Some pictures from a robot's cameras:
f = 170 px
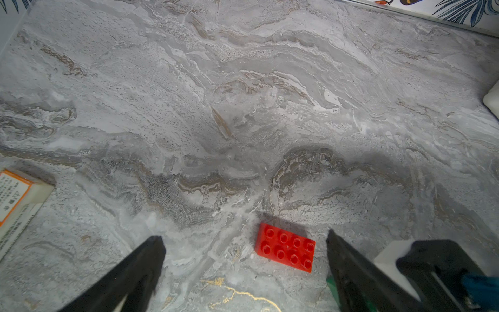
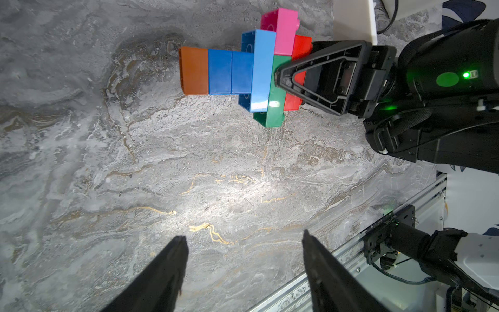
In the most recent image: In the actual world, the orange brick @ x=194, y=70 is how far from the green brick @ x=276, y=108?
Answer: The distance is about 8.6 centimeters.
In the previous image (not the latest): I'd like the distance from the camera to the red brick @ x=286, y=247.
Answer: Approximately 19.8 centimeters.
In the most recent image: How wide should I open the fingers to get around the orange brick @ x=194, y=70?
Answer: Around 2.2 centimeters, I'd say.
